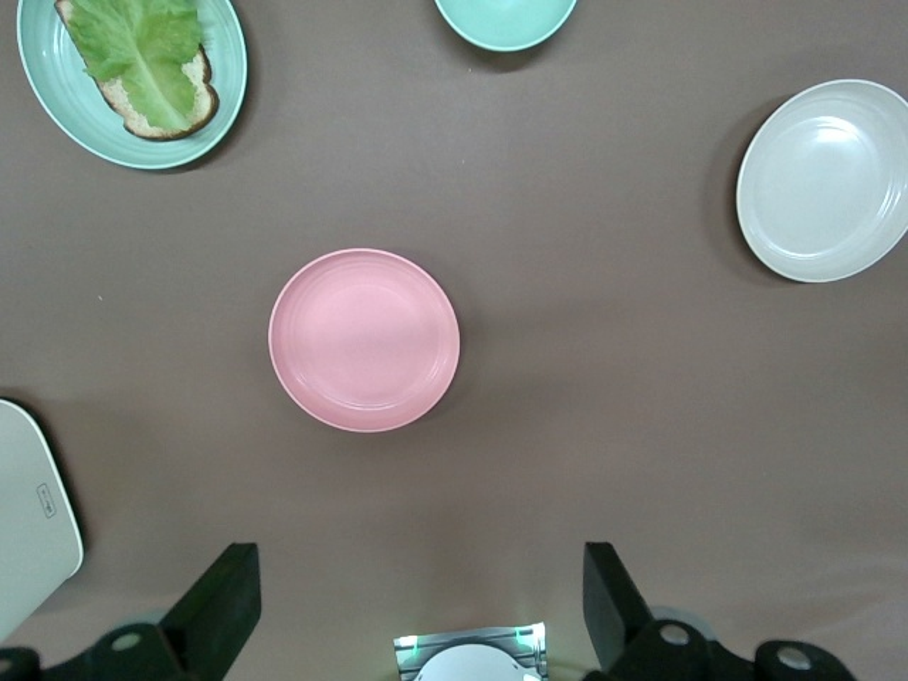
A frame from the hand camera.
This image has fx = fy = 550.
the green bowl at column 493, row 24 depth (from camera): 50.3 cm
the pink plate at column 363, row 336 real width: 19.7 cm
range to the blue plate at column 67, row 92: 51.3 cm
